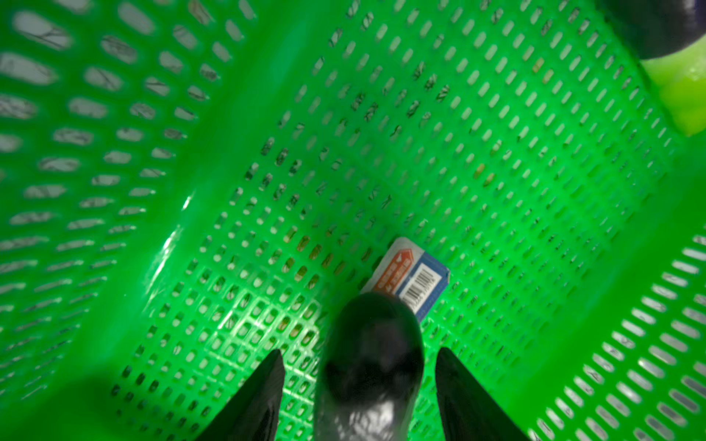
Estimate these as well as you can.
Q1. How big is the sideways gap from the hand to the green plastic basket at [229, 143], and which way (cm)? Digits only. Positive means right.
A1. -5.0

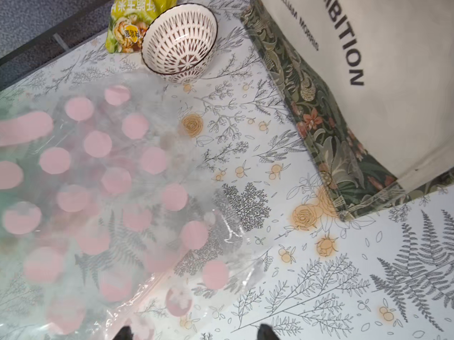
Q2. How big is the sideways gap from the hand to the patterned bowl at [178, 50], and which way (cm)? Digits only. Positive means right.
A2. -2.6

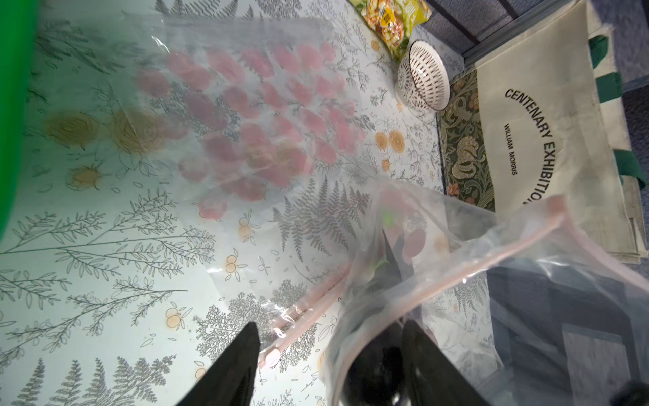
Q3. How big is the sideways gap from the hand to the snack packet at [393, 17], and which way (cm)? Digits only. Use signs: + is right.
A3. 10.8

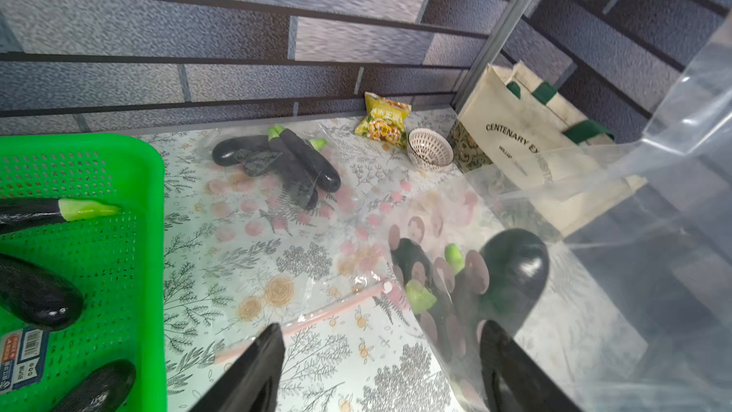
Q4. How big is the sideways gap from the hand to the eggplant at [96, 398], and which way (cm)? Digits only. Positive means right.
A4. -25.8

